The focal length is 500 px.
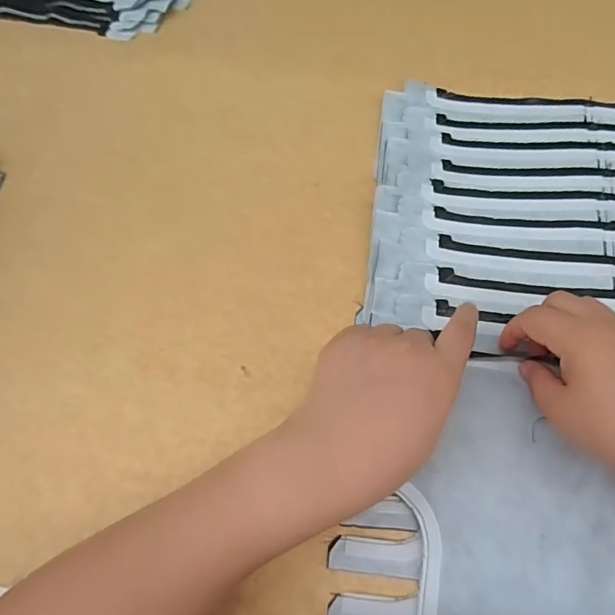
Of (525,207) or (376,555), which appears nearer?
(376,555)

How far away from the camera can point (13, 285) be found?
415 mm

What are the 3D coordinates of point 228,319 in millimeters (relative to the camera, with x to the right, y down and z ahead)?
(-55, 10, 383)

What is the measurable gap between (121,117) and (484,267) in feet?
1.168

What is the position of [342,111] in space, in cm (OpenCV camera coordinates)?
(3.6, -17.6, 45.9)

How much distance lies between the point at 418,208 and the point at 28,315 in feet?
1.006

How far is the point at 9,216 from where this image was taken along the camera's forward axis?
1.485 feet

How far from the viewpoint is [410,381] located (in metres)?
0.248

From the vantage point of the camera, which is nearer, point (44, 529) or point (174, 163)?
point (44, 529)

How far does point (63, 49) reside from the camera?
0.537 m

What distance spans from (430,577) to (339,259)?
0.233 meters

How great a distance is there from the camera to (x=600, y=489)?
28.0cm

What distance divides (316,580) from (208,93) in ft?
1.399

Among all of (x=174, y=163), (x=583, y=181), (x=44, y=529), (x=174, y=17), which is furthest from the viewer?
(x=174, y=17)

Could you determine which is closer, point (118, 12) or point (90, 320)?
point (90, 320)

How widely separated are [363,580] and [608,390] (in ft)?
0.588

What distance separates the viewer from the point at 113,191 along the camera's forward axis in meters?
0.451

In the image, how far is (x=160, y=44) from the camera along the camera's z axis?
20.76 inches

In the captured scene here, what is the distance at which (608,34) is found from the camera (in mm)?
487

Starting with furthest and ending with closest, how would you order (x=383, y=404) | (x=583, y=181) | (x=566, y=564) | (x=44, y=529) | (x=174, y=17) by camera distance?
1. (x=174, y=17)
2. (x=583, y=181)
3. (x=44, y=529)
4. (x=566, y=564)
5. (x=383, y=404)

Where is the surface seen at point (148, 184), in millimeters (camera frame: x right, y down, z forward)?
(-131, -103, 452)

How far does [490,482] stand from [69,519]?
268mm

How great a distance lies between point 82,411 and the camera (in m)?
0.365
